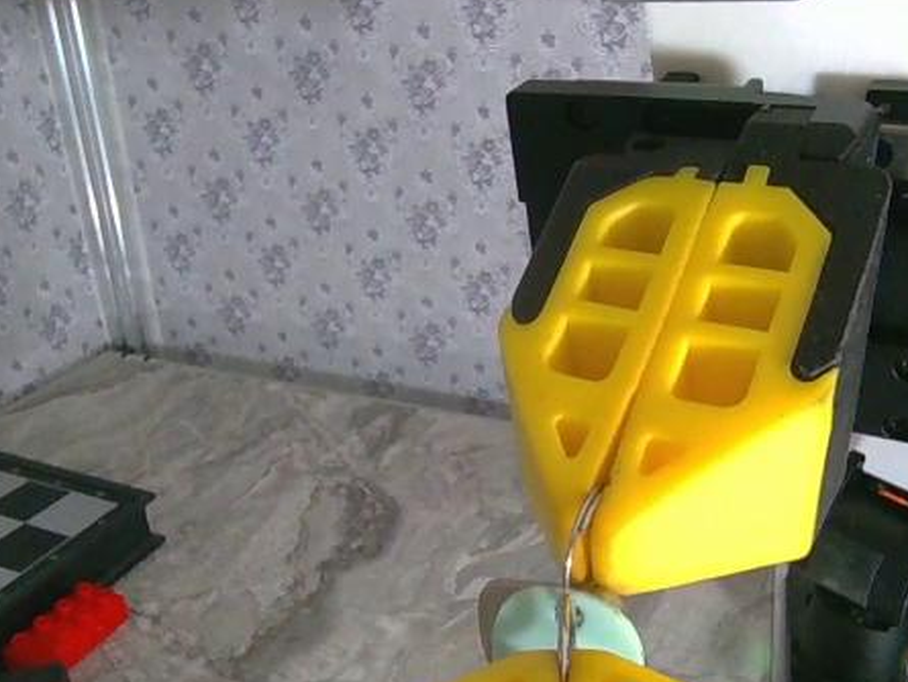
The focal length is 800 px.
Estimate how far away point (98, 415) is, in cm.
74.8
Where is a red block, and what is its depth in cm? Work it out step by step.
Location: (82, 617)
Opposite edges: (50, 612), (85, 655)
Size in pixels = √((85 - 50)² + (655 - 612)²) = 55 px
True size ≈ 3.4 cm
Depth = focal length × true size / size in pixels = 800 × 3.4 / 55 = 49.5 cm
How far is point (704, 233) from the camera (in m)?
0.122
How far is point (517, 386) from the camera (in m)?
0.116
